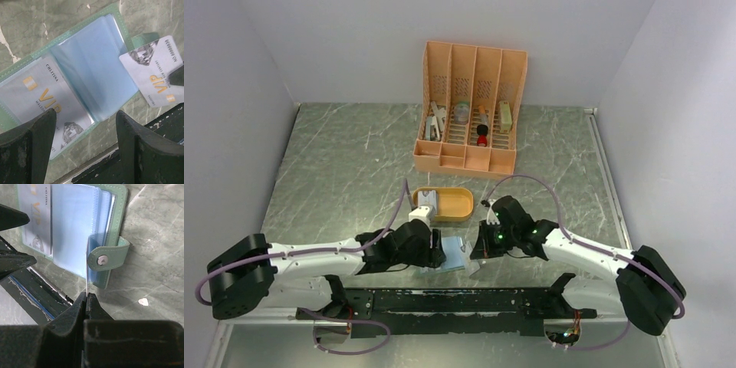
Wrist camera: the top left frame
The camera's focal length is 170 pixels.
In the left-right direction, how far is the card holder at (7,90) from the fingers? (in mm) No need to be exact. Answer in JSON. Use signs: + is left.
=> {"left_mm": 64}
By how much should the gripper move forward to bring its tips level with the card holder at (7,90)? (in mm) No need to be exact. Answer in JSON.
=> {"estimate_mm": 6}
